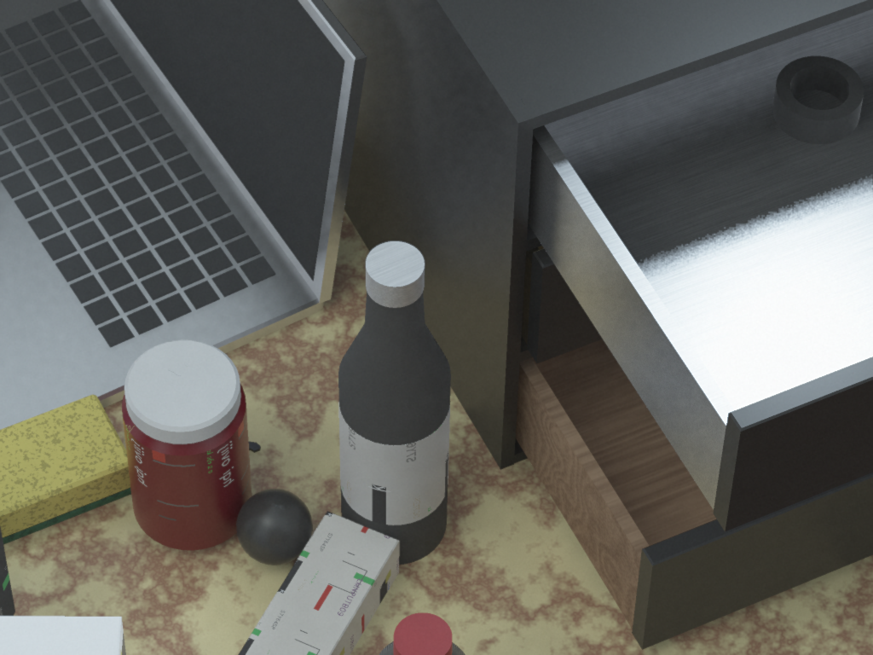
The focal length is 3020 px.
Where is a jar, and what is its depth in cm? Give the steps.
Pixel: (187, 444)
Edges: (126, 449), (248, 440)
Apparent size = sqrt((248 - 126)^2 + (449 - 440)^2) = 122 px
Real size ≈ 6.6 cm
Depth = focal length * real size / apparent size = 3020 * 6.6 / 122 = 163.4 cm
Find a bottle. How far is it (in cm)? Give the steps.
Pixel: (396, 410)
Edges: (338, 402), (449, 402)
Apparent size = 449 - 338 = 111 px
Real size ≈ 5.9 cm
Depth = focal length * real size / apparent size = 3020 * 5.9 / 111 = 160.5 cm
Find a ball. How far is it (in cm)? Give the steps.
Pixel: (274, 526)
Edges: (254, 559), (293, 494)
Apparent size = sqrt((293 - 254)^2 + (559 - 494)^2) = 76 px
Real size ≈ 4.2 cm
Depth = focal length * real size / apparent size = 3020 * 4.2 / 76 = 166.9 cm
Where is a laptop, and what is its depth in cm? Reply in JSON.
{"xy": [164, 182], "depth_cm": 185.9}
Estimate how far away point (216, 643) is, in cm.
166.9
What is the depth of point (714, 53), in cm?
154.2
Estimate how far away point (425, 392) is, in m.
1.59
